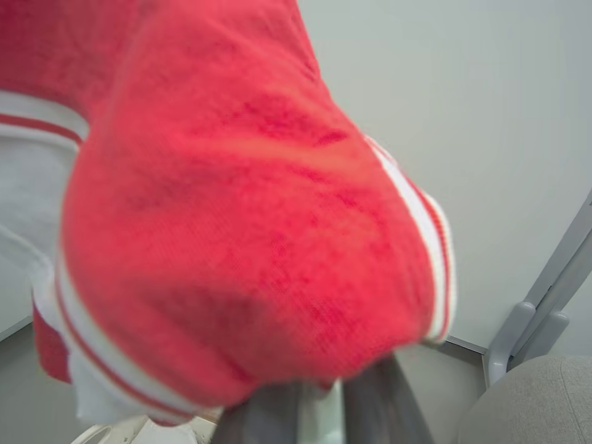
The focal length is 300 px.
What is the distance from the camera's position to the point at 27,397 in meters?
0.55

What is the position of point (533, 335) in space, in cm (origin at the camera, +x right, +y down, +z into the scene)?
(51.1, 24.4, 61.7)

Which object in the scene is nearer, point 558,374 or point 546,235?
point 558,374

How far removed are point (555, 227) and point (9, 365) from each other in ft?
3.58

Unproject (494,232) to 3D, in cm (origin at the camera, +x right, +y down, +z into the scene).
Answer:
(39.3, 2.0, 57.7)

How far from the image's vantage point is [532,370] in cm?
38.3

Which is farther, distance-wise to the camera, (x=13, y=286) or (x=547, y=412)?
(x=13, y=286)

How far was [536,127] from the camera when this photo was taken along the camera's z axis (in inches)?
19.16

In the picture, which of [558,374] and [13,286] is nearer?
[558,374]

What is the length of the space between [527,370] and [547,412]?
7.7cm

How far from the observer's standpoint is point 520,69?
0.47 metres

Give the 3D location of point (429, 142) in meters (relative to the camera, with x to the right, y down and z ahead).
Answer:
(0.253, -0.151, 0.562)

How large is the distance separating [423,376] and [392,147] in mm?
526

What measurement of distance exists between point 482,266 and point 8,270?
3.008 ft

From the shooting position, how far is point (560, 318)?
58.0cm

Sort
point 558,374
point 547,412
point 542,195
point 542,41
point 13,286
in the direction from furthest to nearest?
point 13,286
point 542,195
point 542,41
point 558,374
point 547,412

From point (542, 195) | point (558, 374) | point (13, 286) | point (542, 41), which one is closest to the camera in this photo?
point (558, 374)

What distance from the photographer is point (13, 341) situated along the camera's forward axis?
0.65m

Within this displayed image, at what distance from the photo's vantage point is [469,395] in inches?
25.65

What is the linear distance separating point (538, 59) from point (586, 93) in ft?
0.31

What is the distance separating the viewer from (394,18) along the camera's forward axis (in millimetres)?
504

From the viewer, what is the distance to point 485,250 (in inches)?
23.54

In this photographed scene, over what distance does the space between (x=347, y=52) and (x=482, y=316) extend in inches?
24.53
